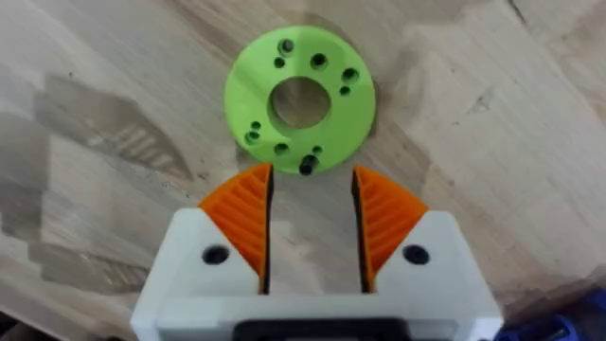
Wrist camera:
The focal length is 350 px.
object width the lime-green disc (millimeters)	87
